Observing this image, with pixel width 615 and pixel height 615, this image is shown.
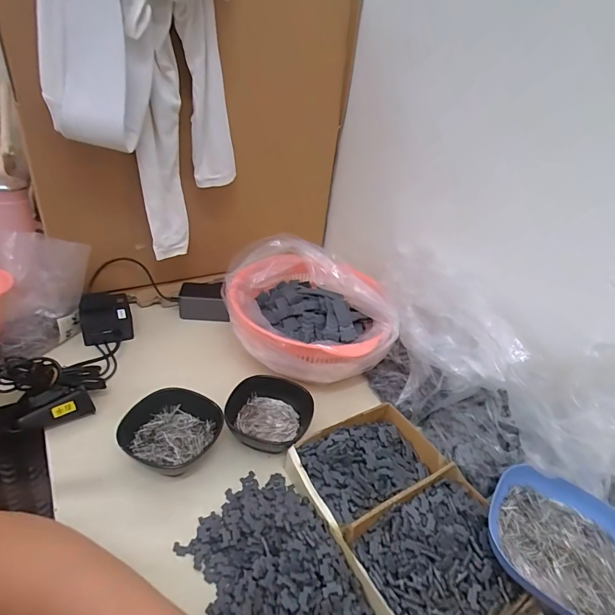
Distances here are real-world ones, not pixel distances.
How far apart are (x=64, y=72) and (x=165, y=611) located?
2.398 ft

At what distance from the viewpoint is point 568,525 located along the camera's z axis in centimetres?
40.2

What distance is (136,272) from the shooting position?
68.5cm

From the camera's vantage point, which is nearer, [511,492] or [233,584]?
[233,584]

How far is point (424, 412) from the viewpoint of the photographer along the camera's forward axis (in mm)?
552

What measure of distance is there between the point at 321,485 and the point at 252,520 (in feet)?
0.278

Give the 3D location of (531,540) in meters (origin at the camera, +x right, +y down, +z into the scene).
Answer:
(0.223, 0.233, 0.390)

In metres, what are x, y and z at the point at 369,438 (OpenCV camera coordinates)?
(0.080, 0.169, 0.503)

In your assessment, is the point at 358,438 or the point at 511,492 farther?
the point at 358,438

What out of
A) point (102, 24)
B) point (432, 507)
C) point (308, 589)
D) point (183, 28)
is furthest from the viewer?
point (183, 28)

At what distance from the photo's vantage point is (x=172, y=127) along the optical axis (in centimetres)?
57.9

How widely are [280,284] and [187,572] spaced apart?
16.84 inches

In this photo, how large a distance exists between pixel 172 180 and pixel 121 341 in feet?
0.879

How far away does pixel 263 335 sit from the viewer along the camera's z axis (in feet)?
1.710

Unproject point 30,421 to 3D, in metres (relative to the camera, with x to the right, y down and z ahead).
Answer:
(-0.323, 0.133, 0.457)

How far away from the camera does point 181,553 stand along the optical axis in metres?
0.385

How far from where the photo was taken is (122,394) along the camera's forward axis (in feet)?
1.752

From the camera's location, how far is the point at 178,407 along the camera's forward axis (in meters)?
0.505

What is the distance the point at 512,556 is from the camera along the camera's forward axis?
1.245ft

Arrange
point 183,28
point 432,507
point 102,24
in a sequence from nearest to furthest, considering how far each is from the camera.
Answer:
point 432,507
point 102,24
point 183,28

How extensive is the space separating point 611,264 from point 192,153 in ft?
2.528

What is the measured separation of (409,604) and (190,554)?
0.692ft
